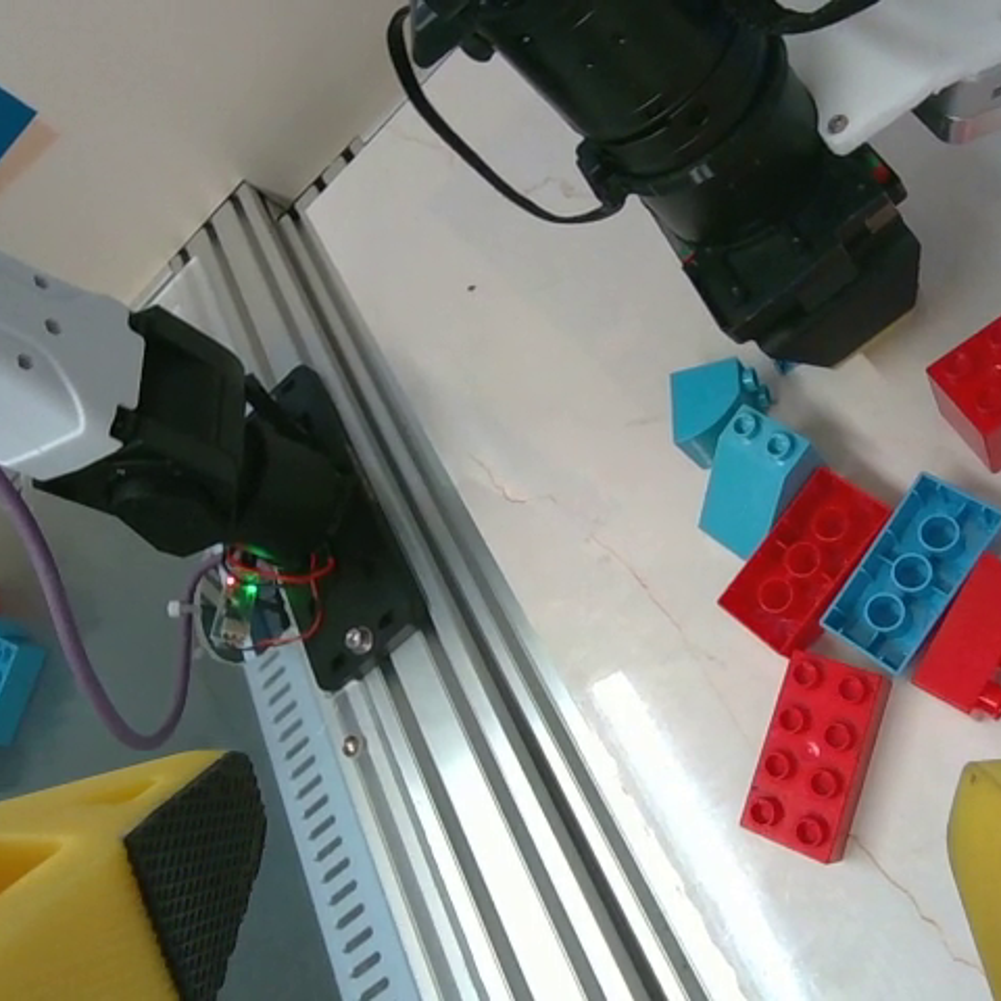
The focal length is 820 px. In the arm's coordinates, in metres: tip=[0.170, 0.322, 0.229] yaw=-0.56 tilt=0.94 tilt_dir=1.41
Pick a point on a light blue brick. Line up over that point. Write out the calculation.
Light blue brick: at (889, 609)
Where the gripper would land: (906, 808)
Gap right in the picture ≈ 0.005 m (measured in the arm's xy plane; from this camera angle, the point appears left of the landing spot)
Gap up in the picture ≈ 0.063 m
Picture right, in the arm's axes = (cos(yaw), sin(yaw)) = (cos(-0.56), sin(-0.56)) = (0.847, -0.531)
Picture up, in the arm's axes = (-sin(yaw), cos(yaw)) = (0.531, 0.847)
Move = gap right · picture right + gap up · picture up = 0.005 · (0.847, -0.531) + 0.063 · (0.531, 0.847) = (0.038, 0.051) m
Target = tip + move = (0.170, 0.322) + (0.038, 0.051) = (0.208, 0.373) m
Length of the move = √(0.038² + 0.051²) = 0.064 m
Lined up before the move (within 0.02 m)? 0.064 ≥ 0.02, so no
